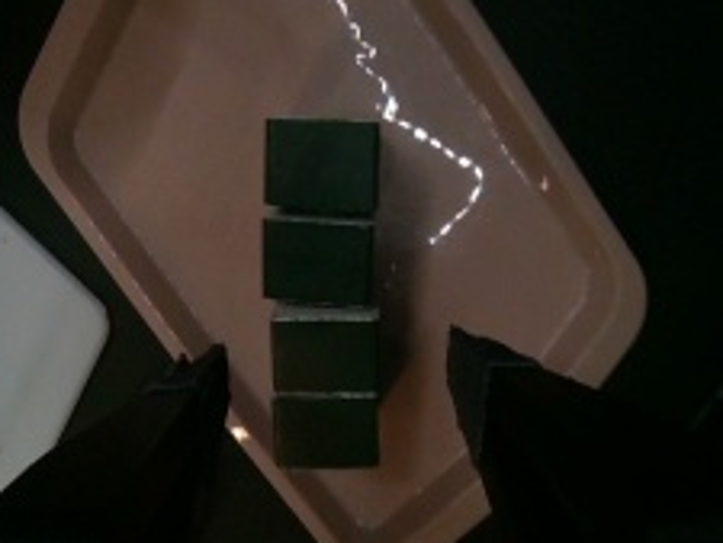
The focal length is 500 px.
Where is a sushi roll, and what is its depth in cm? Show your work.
Location: (319, 293)
Endpoints: (265, 261), (371, 261)
Apparent size = 371 − 265 = 106 px
Real size ≈ 3.4 cm
Distance from the camera = focal length × real size / apparent size = 500 × 3.4 / 106 = 16.0 cm
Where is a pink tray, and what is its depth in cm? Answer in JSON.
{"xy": [191, 88], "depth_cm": 19.3}
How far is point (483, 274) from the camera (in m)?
0.195
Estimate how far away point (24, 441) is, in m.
0.224
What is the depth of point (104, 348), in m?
0.214
